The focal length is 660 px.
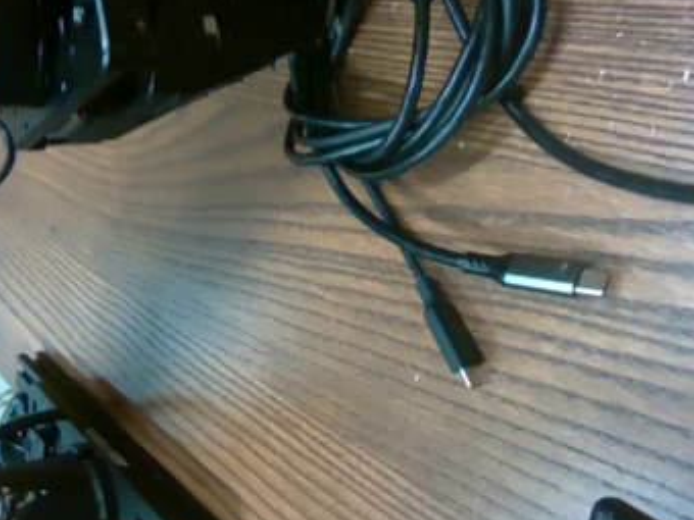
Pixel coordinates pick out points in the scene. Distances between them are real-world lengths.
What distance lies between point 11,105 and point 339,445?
0.175 meters

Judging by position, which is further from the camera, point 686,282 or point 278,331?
point 278,331

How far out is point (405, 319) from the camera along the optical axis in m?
0.244

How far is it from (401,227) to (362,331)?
44 mm

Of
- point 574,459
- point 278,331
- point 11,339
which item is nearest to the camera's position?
point 574,459

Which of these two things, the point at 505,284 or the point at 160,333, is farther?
the point at 160,333

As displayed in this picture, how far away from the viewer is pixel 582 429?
20.0cm

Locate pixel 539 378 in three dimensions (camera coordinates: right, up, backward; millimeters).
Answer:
(59, -37, -209)

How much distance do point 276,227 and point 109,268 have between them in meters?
0.162

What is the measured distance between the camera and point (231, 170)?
0.312m

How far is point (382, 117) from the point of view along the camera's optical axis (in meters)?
0.249

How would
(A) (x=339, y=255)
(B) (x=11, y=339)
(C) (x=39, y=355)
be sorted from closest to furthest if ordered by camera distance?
(A) (x=339, y=255), (C) (x=39, y=355), (B) (x=11, y=339)

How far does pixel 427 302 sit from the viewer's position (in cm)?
23.2

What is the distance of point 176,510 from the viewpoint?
1.077 ft

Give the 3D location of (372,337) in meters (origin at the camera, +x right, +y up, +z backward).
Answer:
(0.009, -0.030, -0.255)

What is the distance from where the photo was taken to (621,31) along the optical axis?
19.0 centimetres

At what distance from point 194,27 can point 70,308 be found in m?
0.315

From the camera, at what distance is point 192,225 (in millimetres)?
337

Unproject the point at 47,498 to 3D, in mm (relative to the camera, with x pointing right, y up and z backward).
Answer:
(-156, -125, -329)

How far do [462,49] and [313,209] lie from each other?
93 millimetres

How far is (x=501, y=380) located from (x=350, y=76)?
0.128 m

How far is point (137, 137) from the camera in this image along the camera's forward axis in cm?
37.3

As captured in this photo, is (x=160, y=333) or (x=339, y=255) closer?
(x=339, y=255)
